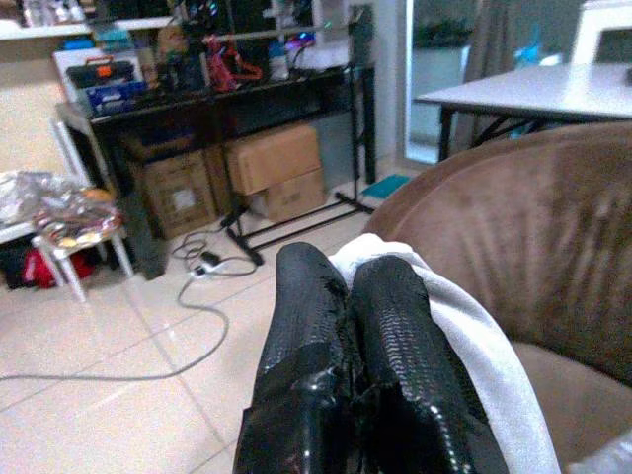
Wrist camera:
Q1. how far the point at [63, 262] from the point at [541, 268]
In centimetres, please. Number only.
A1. 157.1

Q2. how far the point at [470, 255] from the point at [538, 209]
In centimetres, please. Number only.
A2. 12.9

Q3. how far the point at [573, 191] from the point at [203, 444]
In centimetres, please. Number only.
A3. 98.2

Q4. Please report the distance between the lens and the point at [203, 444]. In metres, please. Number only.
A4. 0.997

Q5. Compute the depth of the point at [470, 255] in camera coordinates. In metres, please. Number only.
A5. 0.666

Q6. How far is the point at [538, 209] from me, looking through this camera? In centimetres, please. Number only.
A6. 64.6

